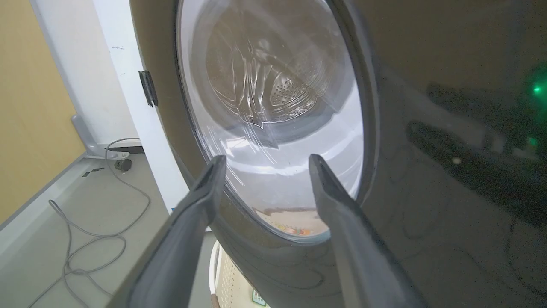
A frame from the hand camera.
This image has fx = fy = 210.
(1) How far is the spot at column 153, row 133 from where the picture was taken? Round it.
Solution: Roughly 44 cm from the viewpoint.
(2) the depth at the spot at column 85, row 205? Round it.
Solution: Somewhere near 77 cm.
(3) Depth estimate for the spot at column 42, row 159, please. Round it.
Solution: 73 cm, roughly.
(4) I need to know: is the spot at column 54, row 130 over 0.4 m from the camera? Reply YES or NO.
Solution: YES
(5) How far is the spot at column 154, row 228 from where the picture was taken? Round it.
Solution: Around 67 cm.
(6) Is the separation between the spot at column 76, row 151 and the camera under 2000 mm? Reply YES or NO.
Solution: YES
